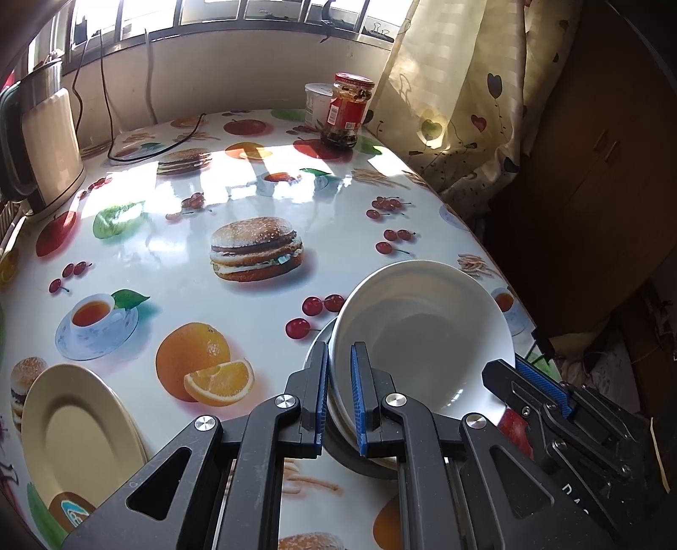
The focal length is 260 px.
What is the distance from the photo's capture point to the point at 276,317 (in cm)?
21.2

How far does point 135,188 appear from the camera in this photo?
10.08 inches

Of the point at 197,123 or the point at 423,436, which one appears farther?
the point at 197,123

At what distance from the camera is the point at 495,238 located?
867 millimetres

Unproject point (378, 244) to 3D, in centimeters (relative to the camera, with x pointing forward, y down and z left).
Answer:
(29.0, -4.5, -4.7)

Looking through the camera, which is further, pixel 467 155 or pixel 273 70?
pixel 467 155

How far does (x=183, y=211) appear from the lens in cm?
25.2

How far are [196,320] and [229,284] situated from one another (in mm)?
45

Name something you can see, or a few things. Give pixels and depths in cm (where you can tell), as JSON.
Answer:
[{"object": "yellow plate", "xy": [72, 432]}, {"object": "table", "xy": [169, 262], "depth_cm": 21.3}, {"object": "white bowl", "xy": [419, 334], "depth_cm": 15.5}]

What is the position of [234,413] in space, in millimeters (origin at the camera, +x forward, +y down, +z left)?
(160, 93, 73)

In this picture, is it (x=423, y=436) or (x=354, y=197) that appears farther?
(x=354, y=197)

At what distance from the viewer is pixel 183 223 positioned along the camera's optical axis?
0.797 ft

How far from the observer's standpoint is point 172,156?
31.1 cm

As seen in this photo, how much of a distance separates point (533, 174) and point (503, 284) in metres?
0.72

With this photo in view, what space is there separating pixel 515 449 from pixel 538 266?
0.99 m

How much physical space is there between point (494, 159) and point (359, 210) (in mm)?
453

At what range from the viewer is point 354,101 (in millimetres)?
333

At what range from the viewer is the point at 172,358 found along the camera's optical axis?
168 mm
